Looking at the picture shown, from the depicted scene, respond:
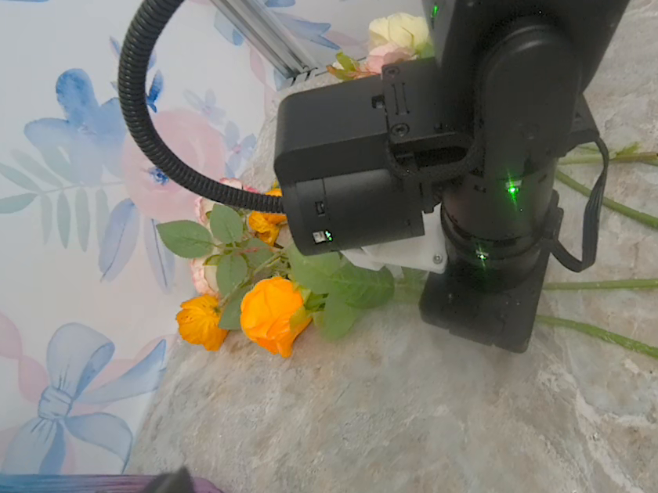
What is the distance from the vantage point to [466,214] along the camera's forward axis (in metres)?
0.226

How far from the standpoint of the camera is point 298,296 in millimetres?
499

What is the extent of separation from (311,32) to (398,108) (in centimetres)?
63.9

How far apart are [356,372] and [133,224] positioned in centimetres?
34.2

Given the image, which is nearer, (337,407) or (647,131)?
(647,131)

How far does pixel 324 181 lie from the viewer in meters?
0.212

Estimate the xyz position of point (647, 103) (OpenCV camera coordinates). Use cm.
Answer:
(26.1, -10.9, 38.2)

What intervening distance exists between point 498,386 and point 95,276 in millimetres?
455

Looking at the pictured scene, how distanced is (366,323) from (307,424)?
9.1 centimetres

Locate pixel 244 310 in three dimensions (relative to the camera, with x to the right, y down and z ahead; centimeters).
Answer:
(-6.9, 5.2, 50.6)

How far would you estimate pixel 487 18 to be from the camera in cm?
15.9

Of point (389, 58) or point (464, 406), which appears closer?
point (464, 406)

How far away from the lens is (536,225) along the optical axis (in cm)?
22.7

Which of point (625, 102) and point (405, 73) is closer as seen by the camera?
point (405, 73)

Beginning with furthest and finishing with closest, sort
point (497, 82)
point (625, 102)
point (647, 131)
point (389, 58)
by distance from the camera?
point (389, 58)
point (625, 102)
point (647, 131)
point (497, 82)

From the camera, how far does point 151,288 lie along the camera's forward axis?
26.73 inches

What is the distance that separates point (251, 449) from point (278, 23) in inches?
22.03

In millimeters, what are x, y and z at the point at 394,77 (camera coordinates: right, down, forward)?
(29, -68, 221)

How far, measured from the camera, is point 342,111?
21.5cm

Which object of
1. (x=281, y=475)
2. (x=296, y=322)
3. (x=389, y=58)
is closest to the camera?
(x=281, y=475)

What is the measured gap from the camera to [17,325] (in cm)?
58.5

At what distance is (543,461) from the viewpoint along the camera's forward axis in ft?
1.076

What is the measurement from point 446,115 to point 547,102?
4.4 cm
